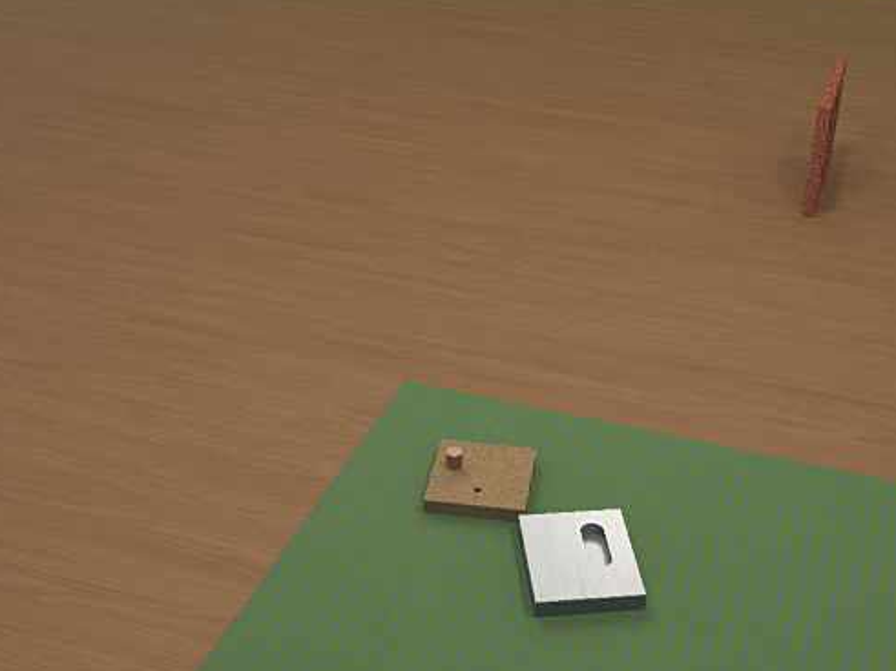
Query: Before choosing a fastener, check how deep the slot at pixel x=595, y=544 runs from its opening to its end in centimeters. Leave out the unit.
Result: 0.7
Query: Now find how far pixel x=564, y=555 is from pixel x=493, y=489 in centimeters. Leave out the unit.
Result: 8.2
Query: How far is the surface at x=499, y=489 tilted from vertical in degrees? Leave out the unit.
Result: 90
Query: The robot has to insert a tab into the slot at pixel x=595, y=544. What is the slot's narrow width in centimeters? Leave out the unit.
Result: 1.6
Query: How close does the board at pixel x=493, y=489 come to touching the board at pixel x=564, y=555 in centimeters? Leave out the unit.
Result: 0.6
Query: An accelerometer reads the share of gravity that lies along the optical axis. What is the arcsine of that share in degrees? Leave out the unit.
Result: 32
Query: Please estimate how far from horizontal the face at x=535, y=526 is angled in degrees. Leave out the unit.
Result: 0
